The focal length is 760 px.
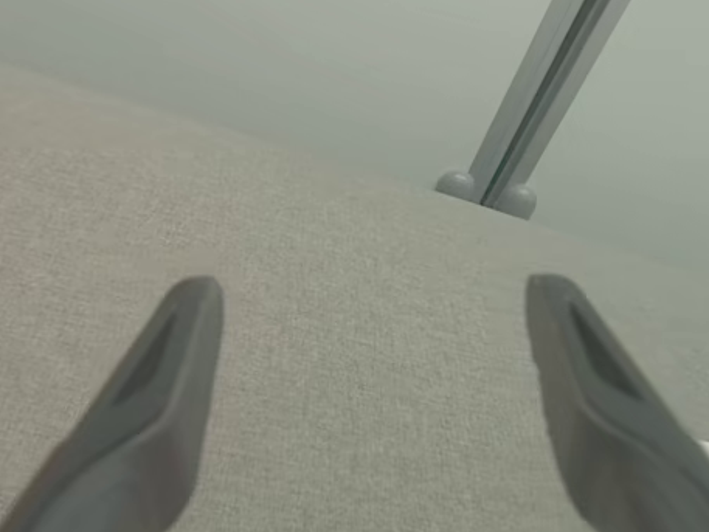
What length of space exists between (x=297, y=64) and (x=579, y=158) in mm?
309

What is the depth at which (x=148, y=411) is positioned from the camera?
0.084 meters

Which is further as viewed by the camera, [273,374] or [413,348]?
[413,348]

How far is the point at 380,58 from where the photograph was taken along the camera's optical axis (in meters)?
0.711

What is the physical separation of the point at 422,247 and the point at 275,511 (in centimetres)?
18.7

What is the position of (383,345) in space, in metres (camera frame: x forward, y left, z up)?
(0.327, -0.012, -0.033)

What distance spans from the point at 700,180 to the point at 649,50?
171 mm

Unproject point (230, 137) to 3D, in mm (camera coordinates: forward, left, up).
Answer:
(439, 71, 73)

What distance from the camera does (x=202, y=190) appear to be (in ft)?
1.247

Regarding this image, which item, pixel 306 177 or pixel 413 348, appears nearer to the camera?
pixel 413 348

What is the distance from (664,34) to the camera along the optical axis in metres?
0.706

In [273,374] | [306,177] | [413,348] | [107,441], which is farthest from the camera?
[306,177]

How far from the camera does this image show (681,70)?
0.728 m

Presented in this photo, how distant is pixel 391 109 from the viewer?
2.442ft

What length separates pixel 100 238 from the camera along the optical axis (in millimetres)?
323

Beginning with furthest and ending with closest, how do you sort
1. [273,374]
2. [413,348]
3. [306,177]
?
[306,177], [413,348], [273,374]

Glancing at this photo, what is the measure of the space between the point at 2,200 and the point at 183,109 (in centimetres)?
43.4

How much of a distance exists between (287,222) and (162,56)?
39.8cm

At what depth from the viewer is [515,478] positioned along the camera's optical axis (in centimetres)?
29.3

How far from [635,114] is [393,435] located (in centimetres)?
58.3

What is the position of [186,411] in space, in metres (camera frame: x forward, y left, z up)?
(0.088, 0.019, -0.016)

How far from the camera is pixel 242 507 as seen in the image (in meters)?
0.248
